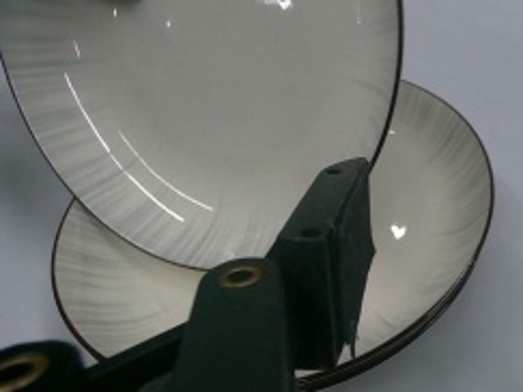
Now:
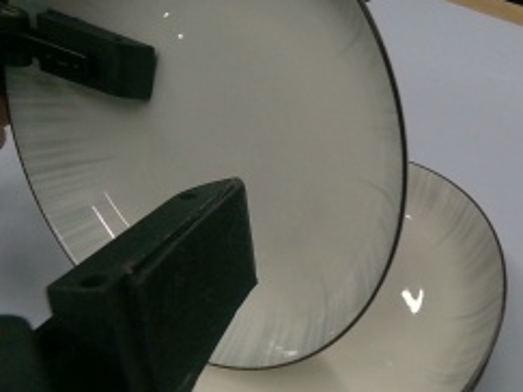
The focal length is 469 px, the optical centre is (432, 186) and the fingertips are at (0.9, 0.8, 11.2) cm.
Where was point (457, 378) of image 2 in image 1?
[437, 288]
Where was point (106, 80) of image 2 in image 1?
out of view
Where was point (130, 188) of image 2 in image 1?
[118, 91]
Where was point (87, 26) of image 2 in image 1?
out of view
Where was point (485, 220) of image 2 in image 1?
[476, 140]
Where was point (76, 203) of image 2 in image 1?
[58, 104]
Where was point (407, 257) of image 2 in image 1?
[394, 179]
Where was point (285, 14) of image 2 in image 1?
out of view
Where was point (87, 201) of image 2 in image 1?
[70, 103]
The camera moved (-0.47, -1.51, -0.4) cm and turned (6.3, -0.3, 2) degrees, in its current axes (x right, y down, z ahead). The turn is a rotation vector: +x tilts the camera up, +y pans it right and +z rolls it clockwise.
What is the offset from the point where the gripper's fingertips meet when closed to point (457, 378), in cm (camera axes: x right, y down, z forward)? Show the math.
In image 1: (437, 288)
Lens distortion: small
With the camera's turn undone = (437, 288) rotated by (-6.3, 0.3, -2) degrees = (444, 343)
Disparity in y = 343 - 378 = -35 px
Pixels from centre = 343 - 186 = 157 px
Depth = (focal length * move down - pixels from centre * move ahead) / disparity = (469 * (-1.51) - 157 * (-0.4)) / (-35) = (-708.19 - (-62.8)) / (-35) = -645.39 / (-35) = 18.4 cm
Right of the camera = (x - centre x) * depth / focal length = (457 - 432) * 18.4 / 469 = 1.0 cm
Down from the camera = (y - centre y) * depth / focal length = (378 - 186) * 18.4 / 469 = 7.5 cm
From the fingertips = (right, down, depth) - fingertips = (1.0, 7.5, 18.4) - (0.9, 0.8, 11.2) = (0.1, 6.7, 7.2) cm
Would closing now pinch that exact spot? no
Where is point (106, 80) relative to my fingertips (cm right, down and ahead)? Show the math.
In image 1: out of view, so can't triangulate
Estimated depth: about 18.0 cm
Right of the camera: about -12.7 cm
Down from the camera: about -4.1 cm
From the fingertips = (right, down, depth) - fingertips = (-12.7, -4.1, 18.0) - (0.9, 0.8, 11.2) = (-13.6, -4.9, 6.8) cm
Would closing now pinch that exact spot? no
